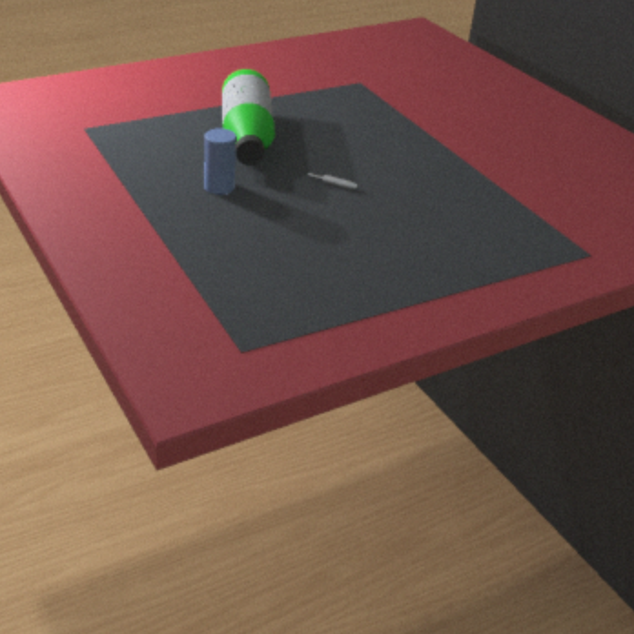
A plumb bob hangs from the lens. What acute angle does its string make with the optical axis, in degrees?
52°
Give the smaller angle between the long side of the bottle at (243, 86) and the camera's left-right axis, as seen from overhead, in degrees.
85°
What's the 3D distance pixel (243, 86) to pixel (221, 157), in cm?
14.8 centimeters
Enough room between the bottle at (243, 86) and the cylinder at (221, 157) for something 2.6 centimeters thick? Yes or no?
no
